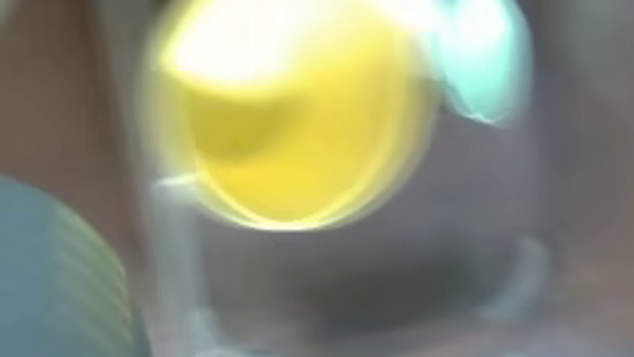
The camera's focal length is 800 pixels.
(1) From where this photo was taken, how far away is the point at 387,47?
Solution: The depth is 9.5 in.
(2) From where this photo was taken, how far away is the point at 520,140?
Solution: The depth is 13.8 in.
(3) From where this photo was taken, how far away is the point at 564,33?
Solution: The depth is 14.1 in.
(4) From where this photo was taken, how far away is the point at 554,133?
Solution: The depth is 14.1 in.
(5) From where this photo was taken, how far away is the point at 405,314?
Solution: The depth is 13.2 in.
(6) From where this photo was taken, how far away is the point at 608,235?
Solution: The depth is 14.4 in.
